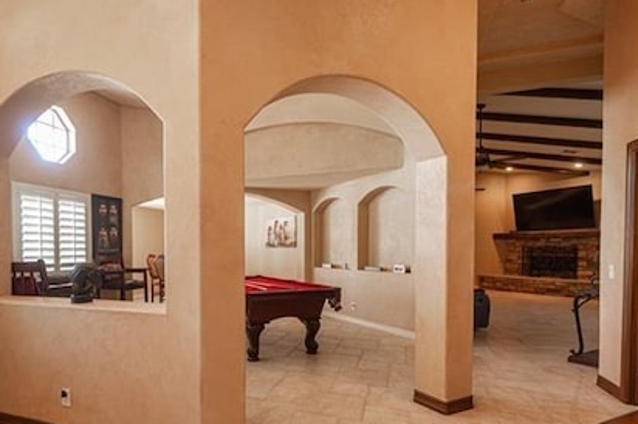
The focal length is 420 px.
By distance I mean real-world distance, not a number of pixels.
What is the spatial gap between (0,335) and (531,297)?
492 inches

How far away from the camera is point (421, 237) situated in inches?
153

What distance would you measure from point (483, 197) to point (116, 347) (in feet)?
43.4

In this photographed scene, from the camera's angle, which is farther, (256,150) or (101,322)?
(256,150)

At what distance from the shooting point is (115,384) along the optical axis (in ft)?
8.48

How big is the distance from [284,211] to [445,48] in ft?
22.4

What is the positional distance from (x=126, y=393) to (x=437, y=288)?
263cm

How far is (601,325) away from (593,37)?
3.33 metres

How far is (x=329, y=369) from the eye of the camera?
4.78 metres

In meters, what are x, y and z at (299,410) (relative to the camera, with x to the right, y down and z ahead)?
(-0.18, 1.74, 3.49)

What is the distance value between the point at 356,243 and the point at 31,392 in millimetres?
5990

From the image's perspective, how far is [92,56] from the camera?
9.31 feet

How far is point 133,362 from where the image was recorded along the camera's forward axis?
2.57 meters

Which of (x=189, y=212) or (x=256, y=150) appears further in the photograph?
(x=256, y=150)

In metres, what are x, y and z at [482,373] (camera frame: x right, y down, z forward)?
(1.77, 1.83, 4.85)

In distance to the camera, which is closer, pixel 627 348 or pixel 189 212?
pixel 189 212

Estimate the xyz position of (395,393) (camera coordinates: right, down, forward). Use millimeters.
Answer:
(714, 1776, 4044)

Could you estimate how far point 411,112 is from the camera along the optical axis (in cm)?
359

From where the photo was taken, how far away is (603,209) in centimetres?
488

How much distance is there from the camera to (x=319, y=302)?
535cm

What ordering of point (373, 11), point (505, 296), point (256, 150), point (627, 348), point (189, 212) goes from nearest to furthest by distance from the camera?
1. point (189, 212)
2. point (373, 11)
3. point (627, 348)
4. point (256, 150)
5. point (505, 296)

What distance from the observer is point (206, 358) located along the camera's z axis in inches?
98.2

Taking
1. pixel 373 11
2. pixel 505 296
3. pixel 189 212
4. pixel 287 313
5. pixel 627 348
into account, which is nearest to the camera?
pixel 189 212
